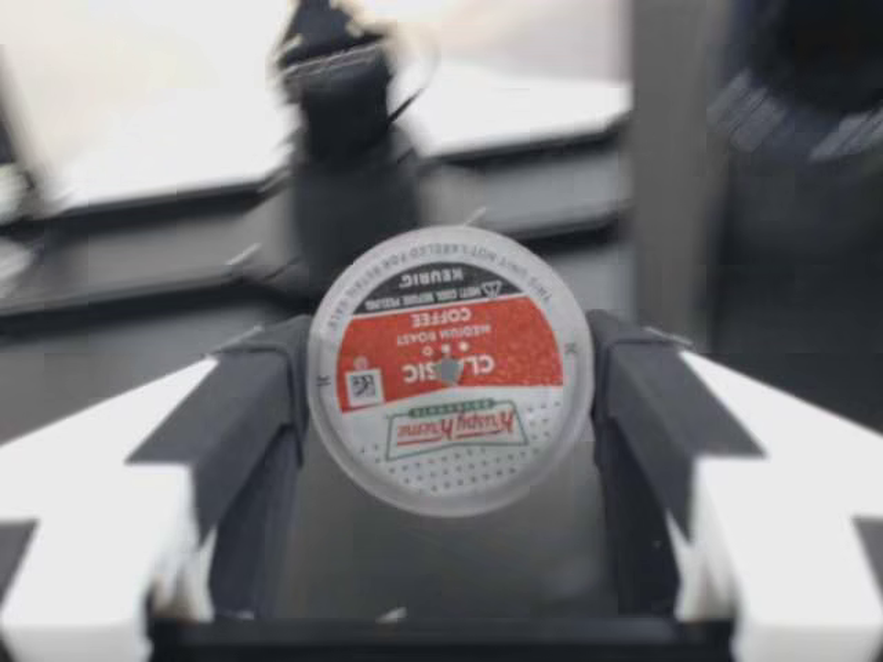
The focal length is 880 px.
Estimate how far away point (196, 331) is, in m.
0.716
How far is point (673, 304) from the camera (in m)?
0.502
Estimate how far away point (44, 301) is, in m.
0.752
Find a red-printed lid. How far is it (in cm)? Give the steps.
Location: (451, 385)
Edge pixels: (451, 228), (451, 515)
Size in the image = 515 - 228 = 287 px
Physical size ≈ 3.8 cm
Depth = focal length * physical size / size in the image = 880 * 3.8 / 287 = 11.7 cm
